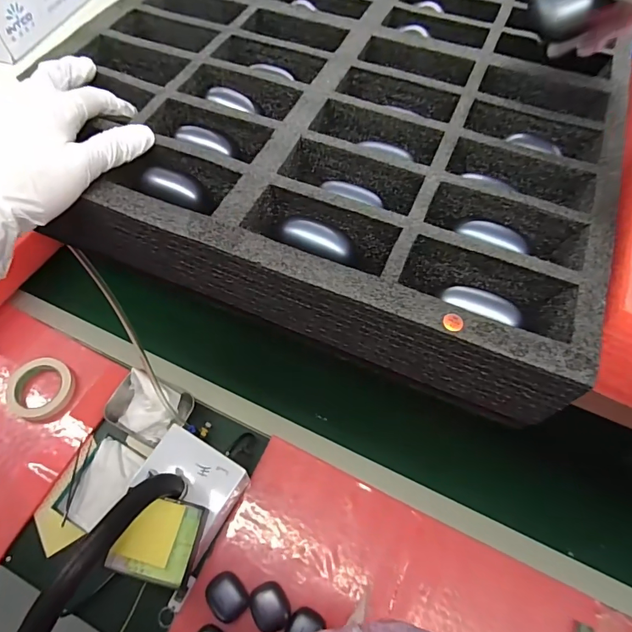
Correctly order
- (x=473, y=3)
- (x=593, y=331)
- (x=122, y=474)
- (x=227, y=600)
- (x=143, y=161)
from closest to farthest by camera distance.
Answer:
(x=593, y=331), (x=143, y=161), (x=473, y=3), (x=227, y=600), (x=122, y=474)

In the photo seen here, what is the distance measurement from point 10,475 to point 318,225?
0.71m

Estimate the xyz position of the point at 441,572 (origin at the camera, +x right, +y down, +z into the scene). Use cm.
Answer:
(18.0, 37.8, 63.1)

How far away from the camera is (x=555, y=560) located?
0.68 m

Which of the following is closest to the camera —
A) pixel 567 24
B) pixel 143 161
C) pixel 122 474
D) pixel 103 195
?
pixel 103 195

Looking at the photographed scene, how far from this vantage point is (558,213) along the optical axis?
27.4cm

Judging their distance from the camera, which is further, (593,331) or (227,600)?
(227,600)

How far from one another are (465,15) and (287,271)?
337 mm

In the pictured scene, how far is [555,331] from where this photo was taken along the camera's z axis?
243 mm

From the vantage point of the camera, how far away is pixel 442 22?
1.313 ft

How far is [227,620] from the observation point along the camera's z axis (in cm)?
57.6

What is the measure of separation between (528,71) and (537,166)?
10.6cm

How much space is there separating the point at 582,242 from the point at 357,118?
0.581 feet

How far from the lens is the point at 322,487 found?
2.235ft

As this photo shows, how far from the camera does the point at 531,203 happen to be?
27.9 cm

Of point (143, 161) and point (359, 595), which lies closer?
point (143, 161)

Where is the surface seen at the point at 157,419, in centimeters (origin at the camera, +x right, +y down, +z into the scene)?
(-27.5, 17.9, 70.5)

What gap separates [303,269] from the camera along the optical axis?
9.39 inches

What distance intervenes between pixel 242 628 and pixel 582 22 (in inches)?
29.57

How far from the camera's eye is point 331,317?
10.08 inches

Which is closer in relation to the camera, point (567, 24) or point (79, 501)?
point (567, 24)

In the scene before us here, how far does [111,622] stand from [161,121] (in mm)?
664

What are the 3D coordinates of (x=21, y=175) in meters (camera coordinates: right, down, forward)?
(-0.171, -0.081, 0.234)
